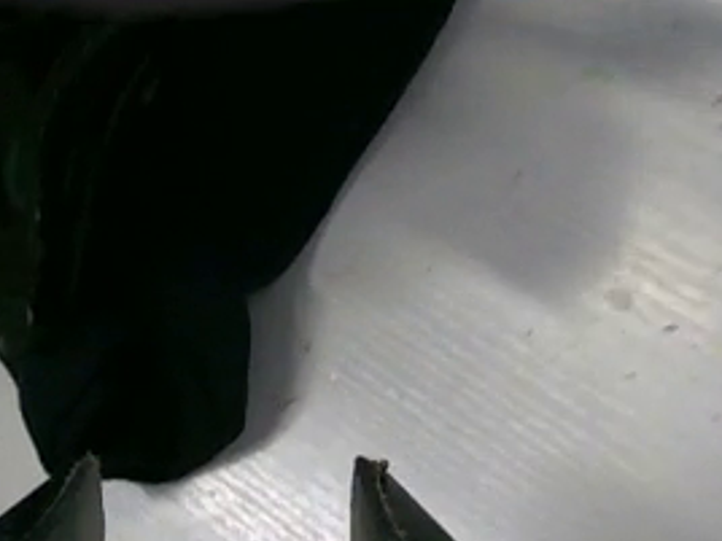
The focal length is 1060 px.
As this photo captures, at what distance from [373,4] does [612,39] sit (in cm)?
5.9

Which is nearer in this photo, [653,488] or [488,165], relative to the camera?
[653,488]

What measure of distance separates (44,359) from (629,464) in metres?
0.15

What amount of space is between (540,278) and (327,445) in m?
0.07

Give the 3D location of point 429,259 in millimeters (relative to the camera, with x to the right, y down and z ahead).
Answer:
(16, -2, 262)

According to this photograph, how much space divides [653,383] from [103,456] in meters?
0.14

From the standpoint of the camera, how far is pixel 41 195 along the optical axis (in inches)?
9.51

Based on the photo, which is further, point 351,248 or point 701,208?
point 351,248

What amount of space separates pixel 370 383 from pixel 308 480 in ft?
0.09

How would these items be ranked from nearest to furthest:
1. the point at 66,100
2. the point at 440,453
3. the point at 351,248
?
1. the point at 66,100
2. the point at 440,453
3. the point at 351,248

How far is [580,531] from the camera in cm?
23.3

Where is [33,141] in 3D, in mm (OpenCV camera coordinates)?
(-72, -28, 232)

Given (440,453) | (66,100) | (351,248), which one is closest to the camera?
(66,100)

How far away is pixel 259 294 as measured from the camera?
0.910 feet

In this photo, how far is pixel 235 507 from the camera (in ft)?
0.87

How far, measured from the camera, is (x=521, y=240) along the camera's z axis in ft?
0.84

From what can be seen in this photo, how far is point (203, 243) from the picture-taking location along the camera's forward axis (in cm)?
27.7

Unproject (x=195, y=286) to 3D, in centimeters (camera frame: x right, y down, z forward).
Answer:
(-4.3, 0.4, 27.2)

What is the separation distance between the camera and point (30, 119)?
0.23 meters

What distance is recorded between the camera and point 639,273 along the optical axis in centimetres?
24.3

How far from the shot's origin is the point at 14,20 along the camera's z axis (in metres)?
0.21

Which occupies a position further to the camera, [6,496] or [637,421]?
[6,496]
